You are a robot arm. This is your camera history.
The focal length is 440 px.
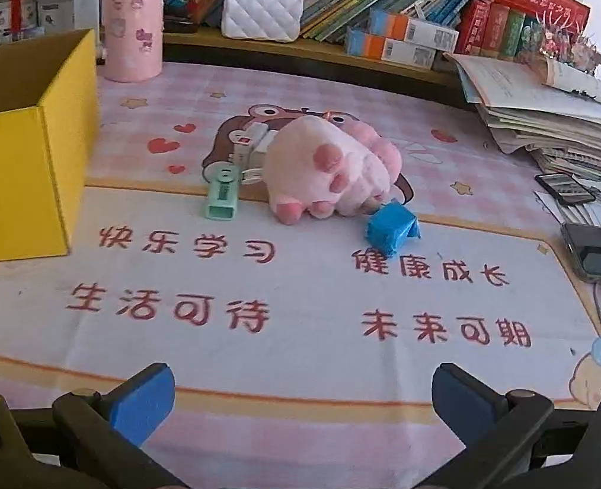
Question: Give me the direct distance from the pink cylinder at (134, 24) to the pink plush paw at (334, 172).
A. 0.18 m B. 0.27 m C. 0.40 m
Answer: C

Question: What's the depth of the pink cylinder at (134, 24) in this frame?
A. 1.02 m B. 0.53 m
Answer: B

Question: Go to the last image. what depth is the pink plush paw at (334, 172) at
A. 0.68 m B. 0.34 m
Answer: B

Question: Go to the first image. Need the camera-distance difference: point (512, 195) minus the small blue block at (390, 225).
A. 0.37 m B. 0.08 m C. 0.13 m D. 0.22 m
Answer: C

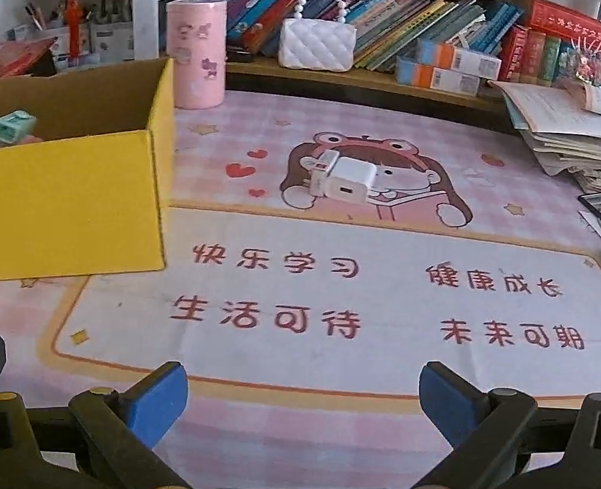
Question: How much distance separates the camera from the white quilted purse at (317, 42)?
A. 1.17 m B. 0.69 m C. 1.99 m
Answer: B

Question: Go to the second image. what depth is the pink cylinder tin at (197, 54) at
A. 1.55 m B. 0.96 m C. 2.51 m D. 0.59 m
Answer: D

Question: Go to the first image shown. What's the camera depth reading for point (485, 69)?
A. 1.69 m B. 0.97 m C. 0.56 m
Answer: C

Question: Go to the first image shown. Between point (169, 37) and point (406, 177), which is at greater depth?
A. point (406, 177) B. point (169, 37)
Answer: B

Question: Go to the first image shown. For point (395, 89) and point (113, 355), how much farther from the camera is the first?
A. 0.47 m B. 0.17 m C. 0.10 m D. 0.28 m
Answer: A

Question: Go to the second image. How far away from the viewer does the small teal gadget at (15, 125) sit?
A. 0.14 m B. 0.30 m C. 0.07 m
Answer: B

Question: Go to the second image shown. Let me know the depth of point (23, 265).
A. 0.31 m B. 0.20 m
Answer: A

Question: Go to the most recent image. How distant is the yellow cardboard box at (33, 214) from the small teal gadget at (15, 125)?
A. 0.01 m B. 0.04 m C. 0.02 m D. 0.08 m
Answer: D

